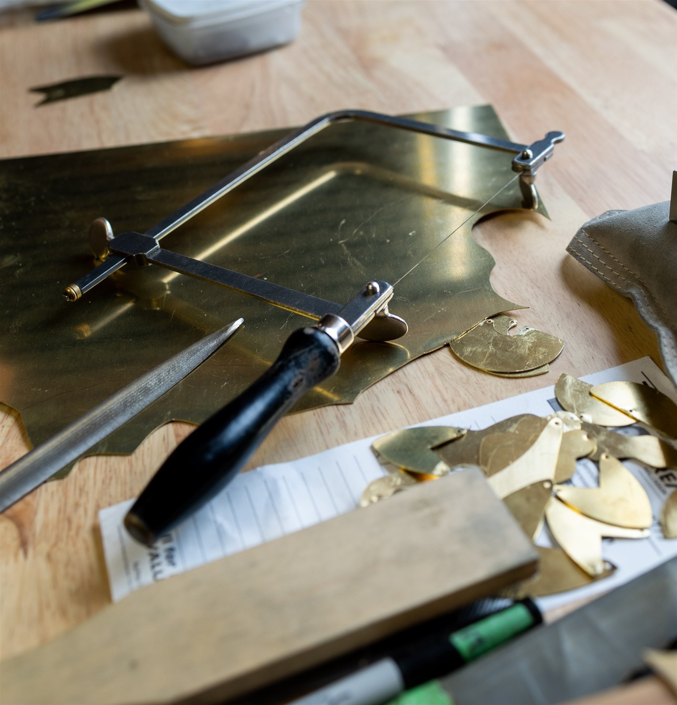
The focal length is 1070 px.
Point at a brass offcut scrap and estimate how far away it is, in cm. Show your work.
Position in the image: (506, 347)
Endpoints: (449, 344), (561, 351)
Apparent span = √((561 - 449)² + (351 - 344)²) = 112 px
True span ≈ 4.0 cm
Distance = focal length × true span / apparent span = 1070 × 4.0 / 112 = 38.2 cm
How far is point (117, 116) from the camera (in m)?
0.550
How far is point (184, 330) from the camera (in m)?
0.401
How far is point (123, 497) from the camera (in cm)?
34.5
